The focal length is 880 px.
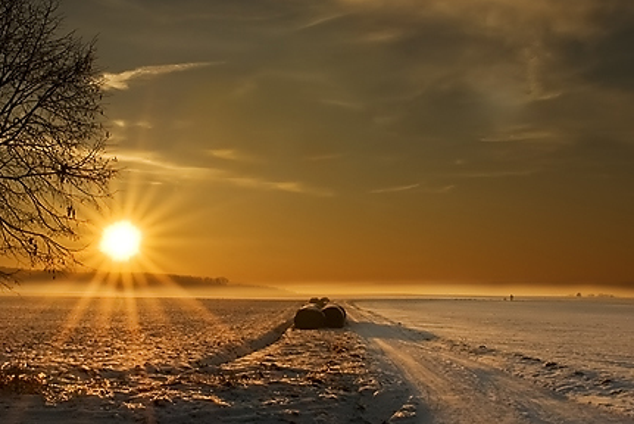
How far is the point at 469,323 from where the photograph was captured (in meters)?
64.7

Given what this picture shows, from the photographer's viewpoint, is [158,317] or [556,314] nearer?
[158,317]

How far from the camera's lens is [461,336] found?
159 feet

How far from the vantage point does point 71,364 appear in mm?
27480

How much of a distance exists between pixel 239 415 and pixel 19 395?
524 centimetres

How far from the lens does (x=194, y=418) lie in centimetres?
1829

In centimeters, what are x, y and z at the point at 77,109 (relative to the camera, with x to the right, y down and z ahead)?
(-608, -257, 2164)

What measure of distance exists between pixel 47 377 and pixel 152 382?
9.62 ft

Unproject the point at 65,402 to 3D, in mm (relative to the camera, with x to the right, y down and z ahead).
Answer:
(-5593, 4235, 19218)

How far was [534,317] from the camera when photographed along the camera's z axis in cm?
7589

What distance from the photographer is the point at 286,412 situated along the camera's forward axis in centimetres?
1945

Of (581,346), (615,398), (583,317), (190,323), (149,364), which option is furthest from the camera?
(583,317)

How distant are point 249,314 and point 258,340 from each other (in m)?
33.4

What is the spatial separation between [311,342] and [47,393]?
22.2m

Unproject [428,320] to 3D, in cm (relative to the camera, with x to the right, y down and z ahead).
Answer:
(825, 819, 6929)

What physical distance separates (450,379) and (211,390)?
28.6 feet

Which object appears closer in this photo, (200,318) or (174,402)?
(174,402)

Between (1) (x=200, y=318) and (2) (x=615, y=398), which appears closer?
(2) (x=615, y=398)

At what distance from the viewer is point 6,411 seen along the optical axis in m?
17.9

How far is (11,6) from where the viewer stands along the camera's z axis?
20986 mm

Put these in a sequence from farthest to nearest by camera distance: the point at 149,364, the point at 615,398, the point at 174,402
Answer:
the point at 149,364, the point at 615,398, the point at 174,402

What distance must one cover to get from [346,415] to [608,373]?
12.0 metres

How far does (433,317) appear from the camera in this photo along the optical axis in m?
75.2
